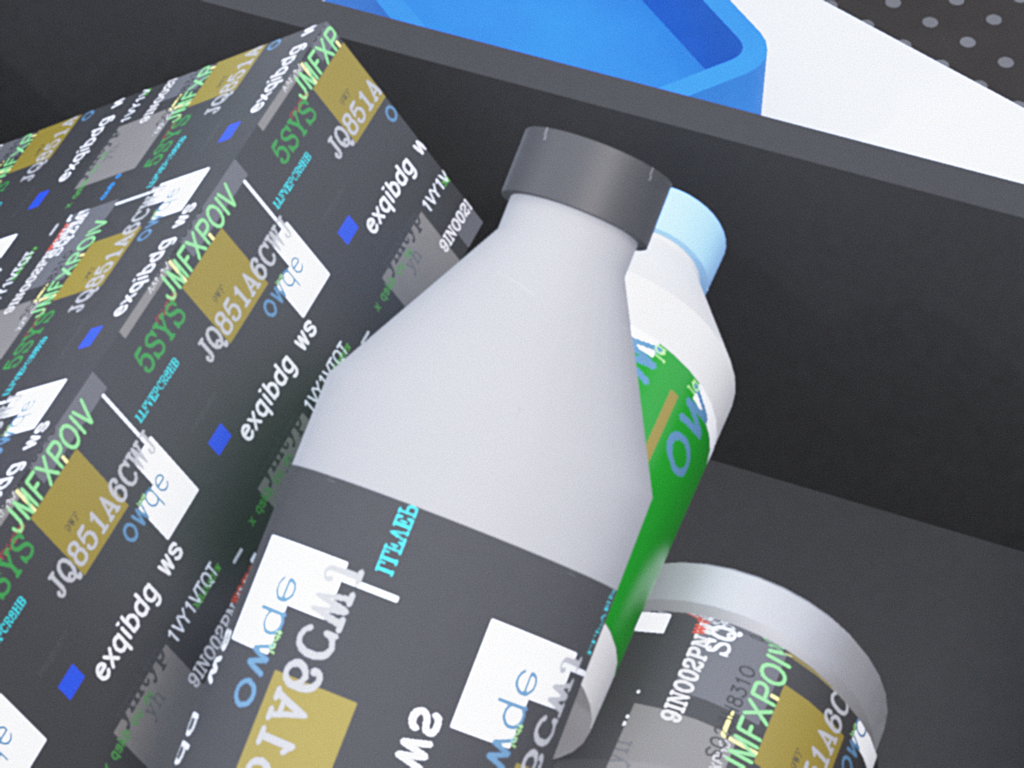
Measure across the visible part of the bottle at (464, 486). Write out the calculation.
True size ~ 6.4 cm
Edge pixels: (308, 424), (630, 552)
Size in the image = sqrt((630 - 308)**2 + (552 - 424)**2) = 347 px
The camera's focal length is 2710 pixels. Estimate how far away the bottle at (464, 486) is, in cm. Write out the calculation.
Distance = focal length * true size / size in the image = 2710 * 6.4 / 347 = 50.0 cm
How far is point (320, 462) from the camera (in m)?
0.493
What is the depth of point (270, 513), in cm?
58.5
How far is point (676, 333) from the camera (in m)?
0.592
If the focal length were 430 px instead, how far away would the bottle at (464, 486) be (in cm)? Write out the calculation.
Distance = focal length * true size / size in the image = 430 * 6.4 / 347 = 7.9 cm
